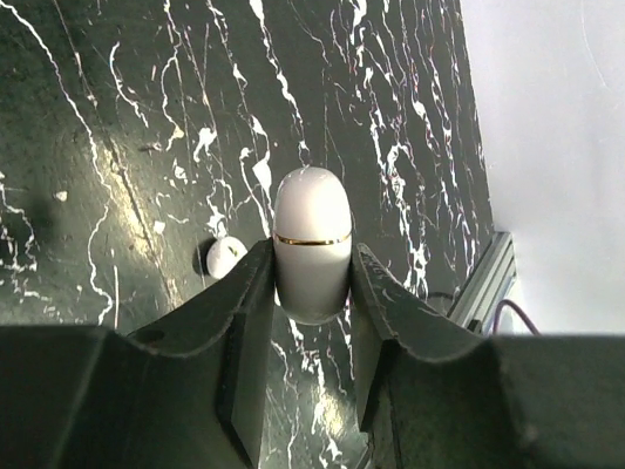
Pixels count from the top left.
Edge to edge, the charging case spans 2.1 cm.
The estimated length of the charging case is 4.6 cm.
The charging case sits 12.4 cm from the camera.
